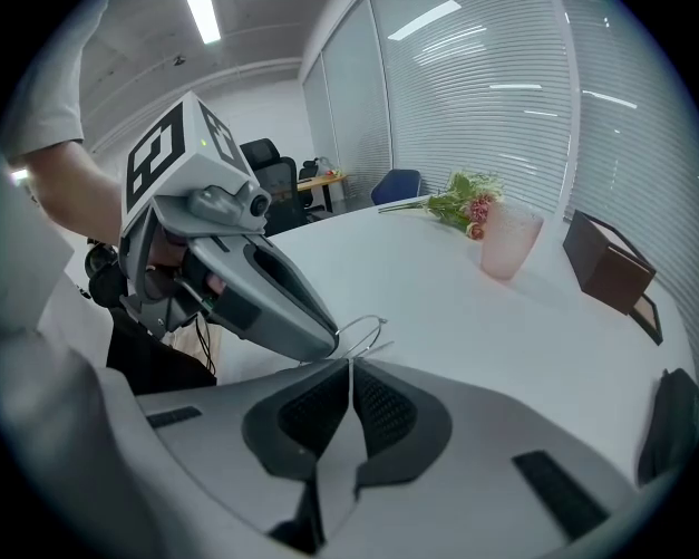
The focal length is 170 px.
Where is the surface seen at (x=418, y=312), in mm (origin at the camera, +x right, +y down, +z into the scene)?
(80, 39, 185)

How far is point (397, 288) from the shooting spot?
22.2 cm

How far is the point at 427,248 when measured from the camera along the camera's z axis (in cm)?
29.2

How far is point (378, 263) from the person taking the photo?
27.3cm

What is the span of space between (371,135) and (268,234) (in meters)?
1.155

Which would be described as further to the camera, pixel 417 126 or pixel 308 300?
pixel 417 126

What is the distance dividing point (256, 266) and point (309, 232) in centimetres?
34.4

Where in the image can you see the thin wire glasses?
(365, 327)

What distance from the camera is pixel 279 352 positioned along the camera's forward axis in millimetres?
95

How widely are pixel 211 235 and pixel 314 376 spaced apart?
9.7cm

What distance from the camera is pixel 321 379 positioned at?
3.24 inches

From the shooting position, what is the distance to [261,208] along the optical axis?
0.393 feet

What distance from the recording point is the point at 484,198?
0.244 metres

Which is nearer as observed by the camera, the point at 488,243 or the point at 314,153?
the point at 488,243

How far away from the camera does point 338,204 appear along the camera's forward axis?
2.425 meters

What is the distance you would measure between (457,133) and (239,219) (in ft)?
3.361

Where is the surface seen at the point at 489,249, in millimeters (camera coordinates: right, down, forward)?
(197, -42, 195)

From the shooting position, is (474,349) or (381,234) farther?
(381,234)
